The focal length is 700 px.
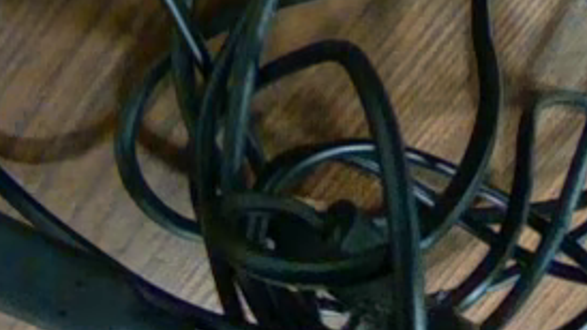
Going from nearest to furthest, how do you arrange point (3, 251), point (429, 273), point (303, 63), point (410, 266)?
point (410, 266), point (3, 251), point (303, 63), point (429, 273)

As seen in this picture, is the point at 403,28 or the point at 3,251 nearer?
the point at 3,251

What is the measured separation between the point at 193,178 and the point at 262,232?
0.016 meters

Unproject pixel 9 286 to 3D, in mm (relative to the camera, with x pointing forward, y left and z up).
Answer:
(112, 40, -17)

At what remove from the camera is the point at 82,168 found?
0.146m

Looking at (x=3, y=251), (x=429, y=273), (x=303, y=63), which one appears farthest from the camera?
(x=429, y=273)

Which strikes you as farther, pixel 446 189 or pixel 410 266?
pixel 446 189

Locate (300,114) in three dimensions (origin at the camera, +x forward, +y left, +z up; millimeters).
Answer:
(147, -2, 11)

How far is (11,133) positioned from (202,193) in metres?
0.041

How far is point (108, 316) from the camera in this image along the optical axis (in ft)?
0.373

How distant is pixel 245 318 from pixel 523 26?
8.3 centimetres

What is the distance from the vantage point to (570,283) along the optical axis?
170mm

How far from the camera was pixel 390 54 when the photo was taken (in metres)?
0.145

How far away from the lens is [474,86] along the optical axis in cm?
14.9

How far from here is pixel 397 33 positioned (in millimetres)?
143

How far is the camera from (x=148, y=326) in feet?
0.379

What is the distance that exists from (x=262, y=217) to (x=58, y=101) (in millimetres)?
46

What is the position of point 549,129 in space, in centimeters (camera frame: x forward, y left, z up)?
(15.5, -5.9, 0.8)

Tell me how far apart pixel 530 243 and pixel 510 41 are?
4.9 centimetres

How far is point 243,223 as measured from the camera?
128mm

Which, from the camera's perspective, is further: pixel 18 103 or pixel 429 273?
pixel 429 273

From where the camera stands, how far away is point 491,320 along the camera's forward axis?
0.150 metres

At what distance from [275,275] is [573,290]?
0.301 ft
